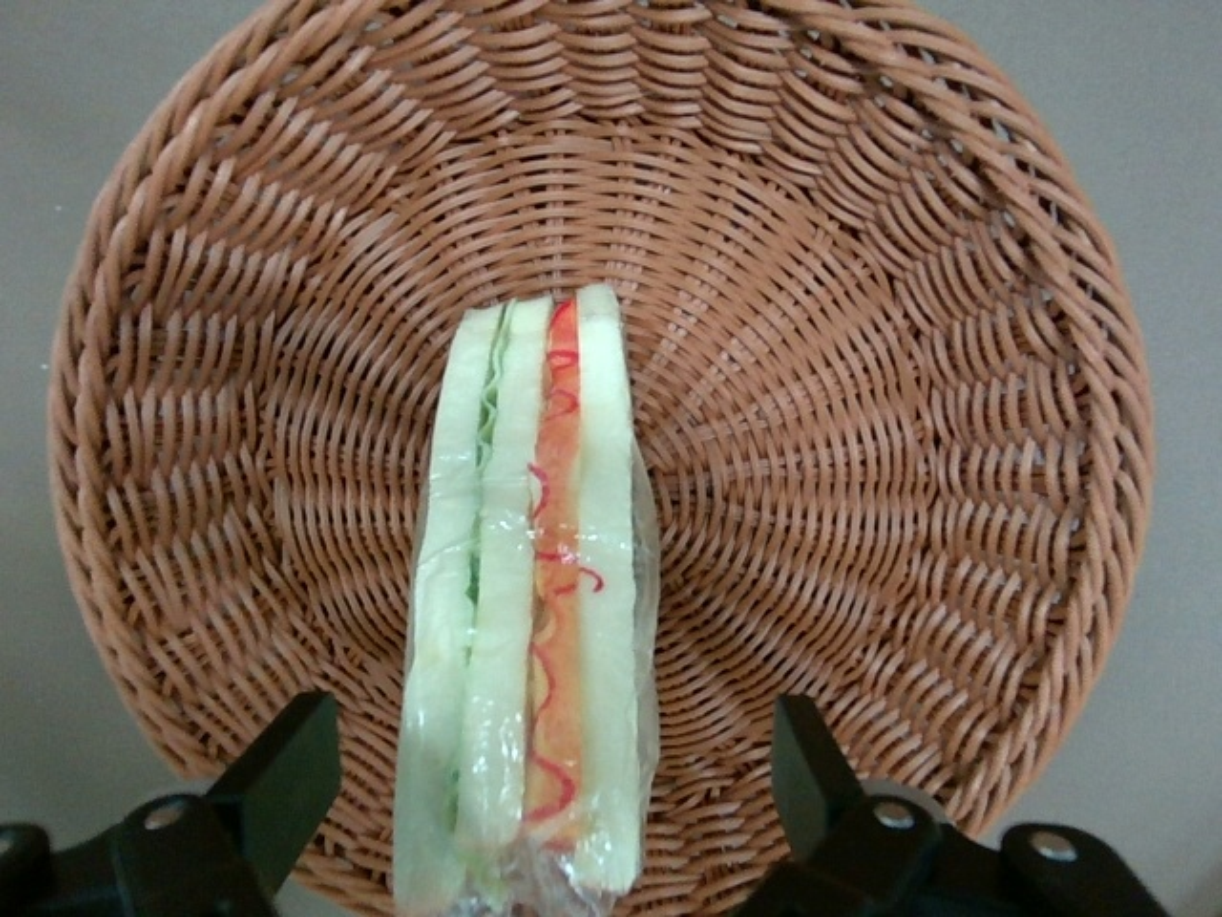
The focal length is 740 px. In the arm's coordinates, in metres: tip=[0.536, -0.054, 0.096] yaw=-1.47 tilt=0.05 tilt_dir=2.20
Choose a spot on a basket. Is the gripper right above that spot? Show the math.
Basket: at (854, 253)
Going straight down, the gripper lands at: (561, 705)
Offset right in the image ≈ 0.082 m
Offset up in the image ≈ 0.102 m
Image right, in the arm's axes = (cos(yaw), sin(yaw)) = (cos(-1.47), sin(-1.47)) = (0.101, -0.995)
Image up, in the arm's axes = (-sin(yaw), cos(yaw)) = (0.995, 0.101)
Move = offset right · image right + offset up · image up = 0.082 · (0.101, -0.995) + 0.102 · (0.995, 0.101) = (0.110, -0.071) m
New position = tip + move = (0.536, -0.054) + (0.110, -0.071) = (0.646, -0.125) m
Length of the move = √(0.110² + (-0.071)²) = 0.131 m
Lined up (within 0.02 m)? 0.131 ≥ 0.02, so no
